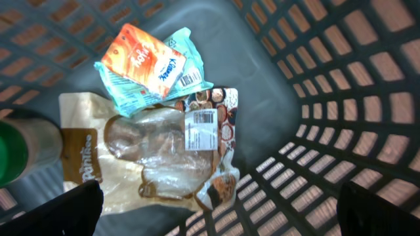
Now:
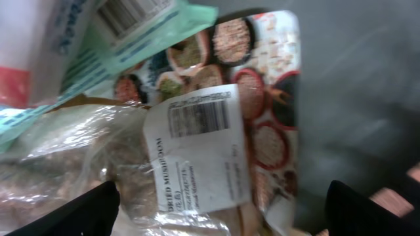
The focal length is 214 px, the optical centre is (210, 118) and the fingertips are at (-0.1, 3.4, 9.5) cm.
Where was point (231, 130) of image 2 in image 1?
[212, 123]
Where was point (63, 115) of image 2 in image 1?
[154, 110]
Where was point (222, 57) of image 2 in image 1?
[213, 99]
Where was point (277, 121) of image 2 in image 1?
[230, 123]
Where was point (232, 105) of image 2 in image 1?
[215, 115]
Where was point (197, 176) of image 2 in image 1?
[200, 137]
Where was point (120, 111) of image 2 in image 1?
[175, 111]
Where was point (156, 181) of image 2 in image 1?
[185, 137]
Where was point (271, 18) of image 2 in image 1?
[230, 90]
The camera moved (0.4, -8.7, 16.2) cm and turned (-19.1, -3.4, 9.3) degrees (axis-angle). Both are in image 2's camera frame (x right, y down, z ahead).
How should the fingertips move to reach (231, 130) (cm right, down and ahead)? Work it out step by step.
In image 1: (212, 123)
Lens distortion: small
Corrected for the turn = (212, 123) rotated by (19.1, 3.4, -9.3) degrees = (220, 48)
Disparity in y = 48 − 130 = -82 px
Pixels from centre = 48 − 118 = -70 px
Depth = (focal length × move down − pixels from centre × move ahead) / disparity = (214 × (-8.7) − (-70) × 16.2) / (-82) = (-1861.8 − (-1134)) / (-82) = -727.8 / (-82) = 8.9 cm
Right of the camera = (x − centre x) × depth / focal length = (231 − 210) × 8.9 / 214 = 0.9 cm
Down from the camera = (y − centre y) × depth / focal length = (130 − 118) × 8.9 / 214 = 0.5 cm
Offset = (right, down, depth) − fingertips = (0.9, 0.5, 8.9) − (-0.1, 3.4, 9.5) = (1.0, -2.9, -0.6) cm
Between the fingers? no
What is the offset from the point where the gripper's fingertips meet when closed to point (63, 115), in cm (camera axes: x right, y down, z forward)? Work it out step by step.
In image 1: (154, 110)
Lens distortion: small
Corrected for the turn = (154, 110) rotated by (19.1, 3.4, -9.3) degrees = (158, 45)
Disparity in x = 158 − 63 = 95 px
Pixels from centre = 158 − 210 = -52 px
Depth = (focal length × move right − pixels from centre × move ahead) / disparity = (214 × 0.4 − (-52) × 16.2) / 95 = (85.6 − (-842.4)) / 95 = 928 / 95 = 9.8 cm
Right of the camera = (x − centre x) × depth / focal length = (63 − 210) × 9.8 / 214 = -6.7 cm
Down from the camera = (y − centre y) × depth / focal length = (115 − 118) × 9.8 / 214 = -0.1 cm
Offset = (right, down, depth) − fingertips = (-6.7, -0.1, 9.8) − (-0.1, 3.4, 9.5) = (-6.6, -3.5, 0.3) cm
Between the fingers? no
